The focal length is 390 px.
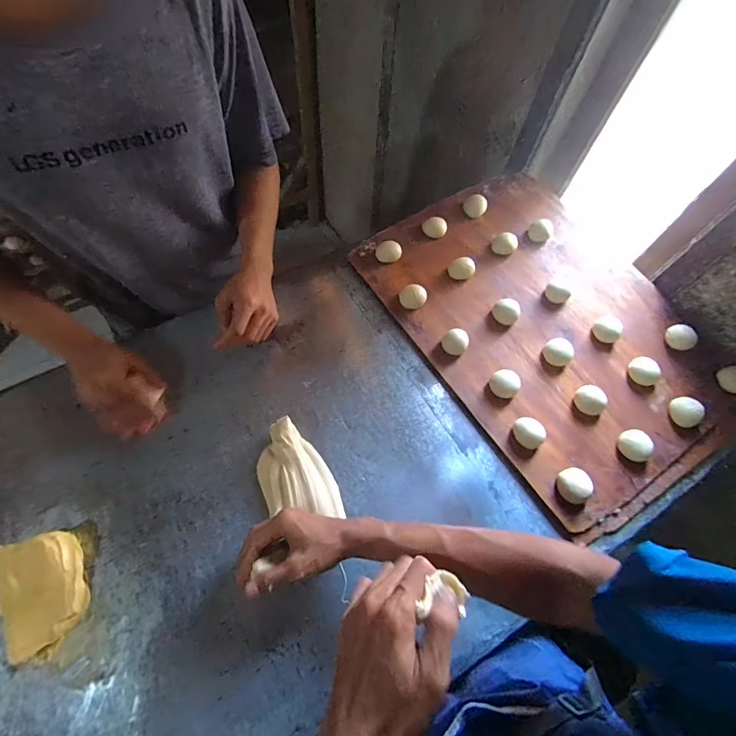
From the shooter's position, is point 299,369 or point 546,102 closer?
point 299,369

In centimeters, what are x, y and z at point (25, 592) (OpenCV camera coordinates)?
(-39.5, 25.9, 45.3)

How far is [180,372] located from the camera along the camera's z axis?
60.7 centimetres

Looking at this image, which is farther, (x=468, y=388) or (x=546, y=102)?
(x=546, y=102)

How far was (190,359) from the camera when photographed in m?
0.62

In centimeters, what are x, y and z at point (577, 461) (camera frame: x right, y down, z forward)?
(30.1, 13.5, 56.5)

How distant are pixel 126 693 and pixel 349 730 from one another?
13.14 inches

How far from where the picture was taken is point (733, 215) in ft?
1.98

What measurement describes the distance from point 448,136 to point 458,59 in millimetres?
162

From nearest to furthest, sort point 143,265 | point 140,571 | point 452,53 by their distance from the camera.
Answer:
point 140,571 → point 143,265 → point 452,53

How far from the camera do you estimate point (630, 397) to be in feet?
2.03

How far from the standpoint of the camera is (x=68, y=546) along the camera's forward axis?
18.81 inches

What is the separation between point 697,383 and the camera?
2.164ft

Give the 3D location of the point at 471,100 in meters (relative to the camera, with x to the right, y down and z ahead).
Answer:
(0.243, -0.628, 0.923)

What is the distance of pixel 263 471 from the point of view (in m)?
0.54

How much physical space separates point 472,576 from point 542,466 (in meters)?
0.23

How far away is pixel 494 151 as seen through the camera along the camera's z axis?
36.16 inches

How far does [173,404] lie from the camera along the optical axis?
58.2 cm

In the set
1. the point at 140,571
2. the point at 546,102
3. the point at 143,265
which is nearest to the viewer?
the point at 140,571

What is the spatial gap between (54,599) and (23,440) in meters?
0.22

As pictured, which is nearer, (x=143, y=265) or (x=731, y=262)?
(x=143, y=265)

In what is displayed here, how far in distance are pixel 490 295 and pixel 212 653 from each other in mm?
647

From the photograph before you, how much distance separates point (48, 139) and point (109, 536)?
462 millimetres
